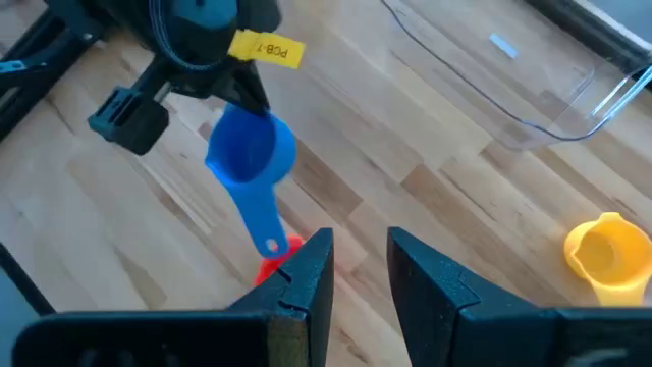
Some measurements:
What would it take, sideways and vertically, for the arm to point at the smooth yellow plastic cup? Reply in plain English. Answer: In the wrist camera view, aligning the jaws with the smooth yellow plastic cup takes a move of 0.297 meters right and 0.140 meters down.
Need depth of the smooth yellow plastic cup from the camera. Reply in plain English. Answer: The smooth yellow plastic cup lies at roughly 0.367 meters from the camera.
